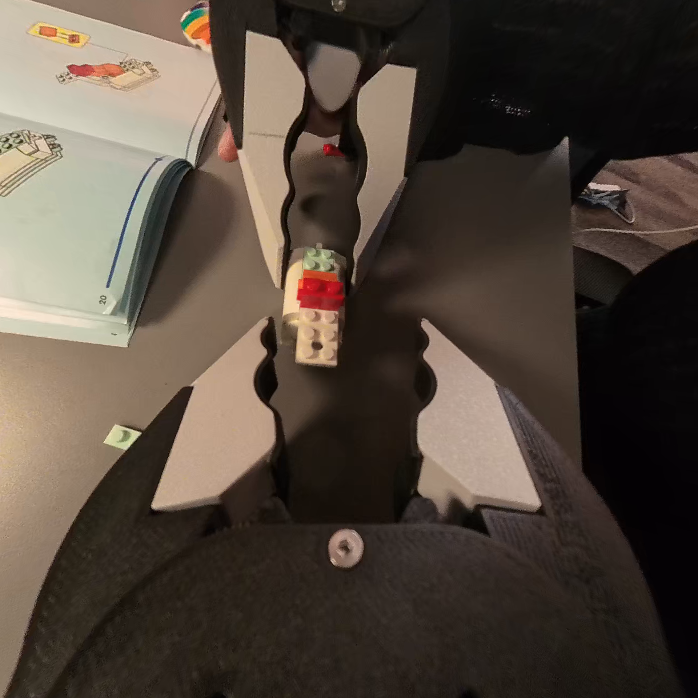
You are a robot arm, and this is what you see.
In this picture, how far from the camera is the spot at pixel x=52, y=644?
Approx. 0.043 m
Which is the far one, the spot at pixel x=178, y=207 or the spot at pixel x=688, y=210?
The spot at pixel x=688, y=210
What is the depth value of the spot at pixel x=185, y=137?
Approx. 0.190 m
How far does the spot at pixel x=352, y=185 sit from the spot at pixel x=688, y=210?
Approx. 2.870 m
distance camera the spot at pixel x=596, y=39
Approx. 0.186 m
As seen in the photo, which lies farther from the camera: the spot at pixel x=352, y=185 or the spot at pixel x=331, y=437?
The spot at pixel x=352, y=185
